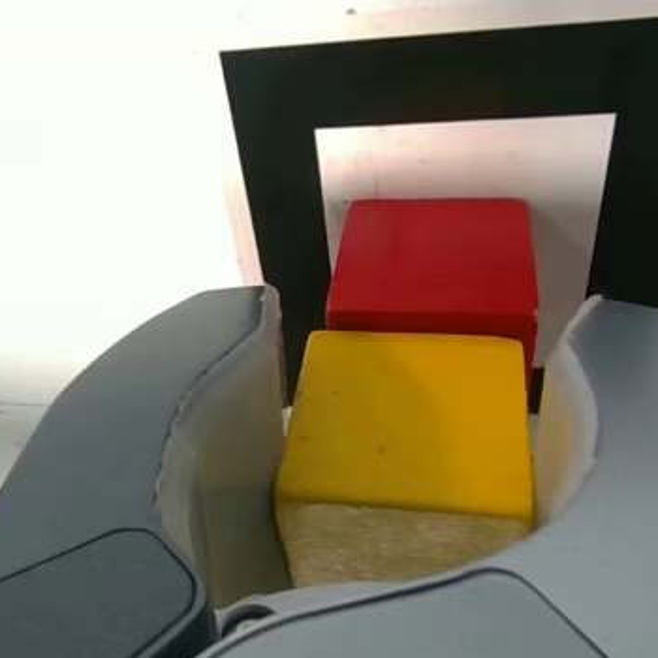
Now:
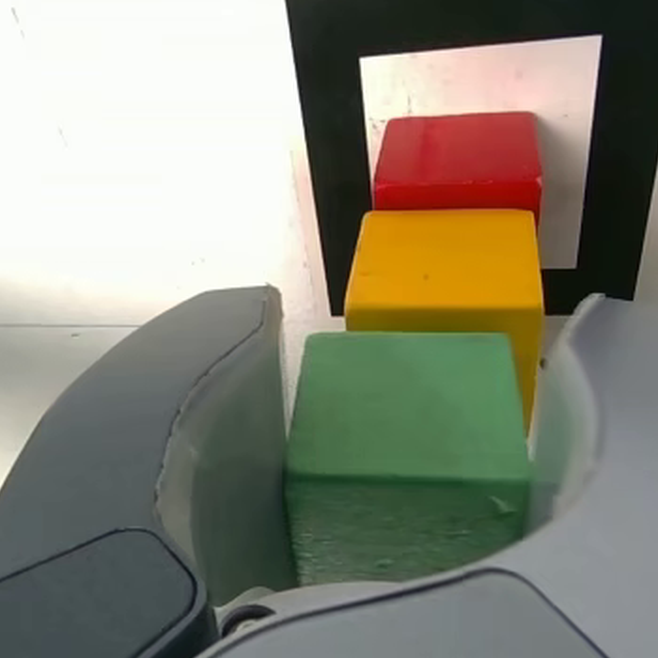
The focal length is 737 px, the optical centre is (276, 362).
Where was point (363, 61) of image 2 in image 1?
[320, 133]
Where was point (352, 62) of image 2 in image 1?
[306, 135]
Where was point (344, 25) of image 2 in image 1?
[296, 91]
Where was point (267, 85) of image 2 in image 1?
[203, 157]
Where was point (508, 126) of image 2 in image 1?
[498, 221]
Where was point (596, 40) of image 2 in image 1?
[609, 119]
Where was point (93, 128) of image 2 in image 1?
out of view
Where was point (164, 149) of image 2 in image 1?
[83, 223]
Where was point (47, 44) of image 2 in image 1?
out of view
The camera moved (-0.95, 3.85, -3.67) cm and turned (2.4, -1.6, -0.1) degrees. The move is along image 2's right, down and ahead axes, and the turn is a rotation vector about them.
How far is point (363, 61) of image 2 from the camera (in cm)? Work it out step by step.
Match in image 1: (320, 133)
Lens distortion: small
Corrected for the turn = (320, 133) rotated by (-2.4, 1.6, 0.1) degrees = (340, 166)
Shift in y = 166 - 61 = 105 px
Pixels from centre = 166 - 362 = -196 px
Depth = (focal length * move down - pixels from centre * move ahead) / shift = (737 * 3.85 - (-196) * (-3.67)) / 105 = (2837.45 - 719.32) / 105 = 2118.13 / 105 = 20.2 cm
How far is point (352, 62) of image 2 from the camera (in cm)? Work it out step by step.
Match in image 1: (306, 135)
Lens distortion: small
Corrected for the turn = (306, 135) rotated by (-2.4, 1.6, 0.1) degrees = (327, 168)
Shift in y = 168 - 62 = 106 px
Pixels from centre = 168 - 362 = -194 px
Depth = (focal length * move down - pixels from centre * move ahead) / shift = (737 * 3.85 - (-194) * (-3.67)) / 106 = (2837.45 - 711.98) / 106 = 2125.47 / 106 = 20.1 cm
